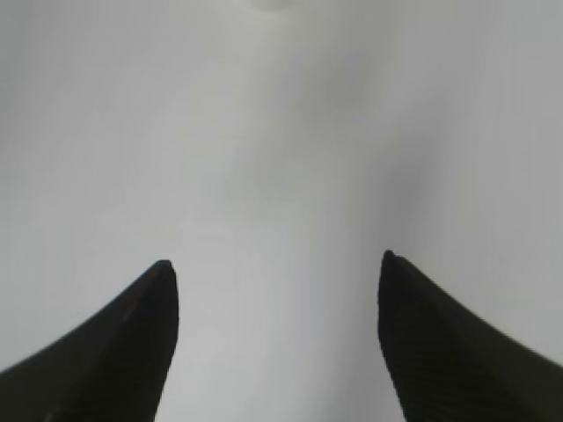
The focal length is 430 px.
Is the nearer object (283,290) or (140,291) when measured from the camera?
(140,291)

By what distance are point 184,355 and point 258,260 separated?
3.49 inches

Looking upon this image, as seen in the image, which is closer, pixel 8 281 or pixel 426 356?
pixel 426 356

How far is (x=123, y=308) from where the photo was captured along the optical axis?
9.1 centimetres

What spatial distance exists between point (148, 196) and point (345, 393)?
211mm

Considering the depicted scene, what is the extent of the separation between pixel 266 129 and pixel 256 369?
7.20 inches

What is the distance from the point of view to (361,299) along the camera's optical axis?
1.097 feet

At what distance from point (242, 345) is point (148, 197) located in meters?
0.133

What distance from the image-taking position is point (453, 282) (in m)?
0.340

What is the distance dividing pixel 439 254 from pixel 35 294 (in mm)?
305

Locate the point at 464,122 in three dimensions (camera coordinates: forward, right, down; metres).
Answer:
(0.346, 0.144, -0.058)

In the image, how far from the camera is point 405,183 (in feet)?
1.117

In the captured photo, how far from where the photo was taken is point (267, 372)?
0.327 metres

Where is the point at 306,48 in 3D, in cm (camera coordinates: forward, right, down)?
(34.0, 1.8, -11.5)

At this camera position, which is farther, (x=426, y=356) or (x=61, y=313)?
(x=61, y=313)

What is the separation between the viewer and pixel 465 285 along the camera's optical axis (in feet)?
1.116

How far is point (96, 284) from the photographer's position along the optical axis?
1.054 feet

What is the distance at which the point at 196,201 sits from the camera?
0.329 m

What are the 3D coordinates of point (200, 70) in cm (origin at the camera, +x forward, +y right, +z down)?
(33.3, -6.4, -9.6)

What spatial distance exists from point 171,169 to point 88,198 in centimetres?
6.4

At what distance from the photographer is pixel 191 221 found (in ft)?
1.076
